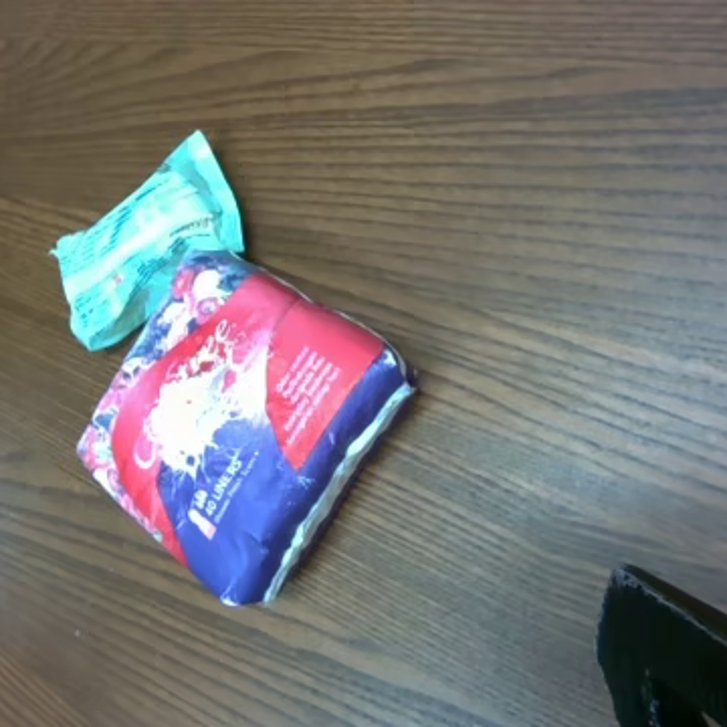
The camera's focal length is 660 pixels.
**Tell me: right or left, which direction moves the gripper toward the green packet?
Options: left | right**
left

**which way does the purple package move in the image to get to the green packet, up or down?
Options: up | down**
up

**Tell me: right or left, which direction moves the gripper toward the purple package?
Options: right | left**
left

